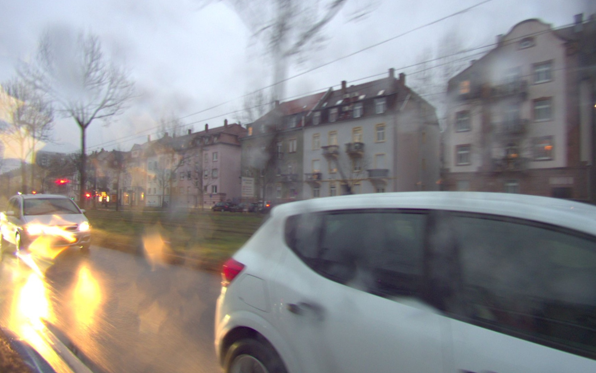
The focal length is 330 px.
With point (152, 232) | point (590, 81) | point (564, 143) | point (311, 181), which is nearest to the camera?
point (590, 81)

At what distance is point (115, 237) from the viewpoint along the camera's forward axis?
10.4 meters

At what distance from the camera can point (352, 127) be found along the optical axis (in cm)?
4352

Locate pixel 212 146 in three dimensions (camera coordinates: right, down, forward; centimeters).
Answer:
(-1653, -739, 6428)

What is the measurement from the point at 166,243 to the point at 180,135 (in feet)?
81.6

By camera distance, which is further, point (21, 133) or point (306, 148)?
point (306, 148)

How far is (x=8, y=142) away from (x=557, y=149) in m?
44.8

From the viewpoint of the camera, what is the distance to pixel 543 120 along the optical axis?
30136mm

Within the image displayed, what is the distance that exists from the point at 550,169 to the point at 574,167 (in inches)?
62.7

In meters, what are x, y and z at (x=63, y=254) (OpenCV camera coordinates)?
(-6.56, 1.85, 9.29)

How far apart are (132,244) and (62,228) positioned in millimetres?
2073

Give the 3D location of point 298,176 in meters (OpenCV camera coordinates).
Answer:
(0.09, -1.46, 49.27)

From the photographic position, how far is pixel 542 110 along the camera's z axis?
34.5 metres

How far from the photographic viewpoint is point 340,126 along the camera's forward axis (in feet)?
147

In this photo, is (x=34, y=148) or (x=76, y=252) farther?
(x=34, y=148)

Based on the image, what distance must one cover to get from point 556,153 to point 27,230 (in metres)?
36.4

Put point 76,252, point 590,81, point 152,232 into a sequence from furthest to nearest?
point 152,232, point 76,252, point 590,81

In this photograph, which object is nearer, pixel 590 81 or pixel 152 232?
pixel 590 81

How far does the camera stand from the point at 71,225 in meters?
9.79

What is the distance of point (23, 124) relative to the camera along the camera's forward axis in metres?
21.0

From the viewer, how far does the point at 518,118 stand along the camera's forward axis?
35966 mm

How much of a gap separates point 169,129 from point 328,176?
21.5m

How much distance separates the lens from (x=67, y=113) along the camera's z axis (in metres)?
16.6
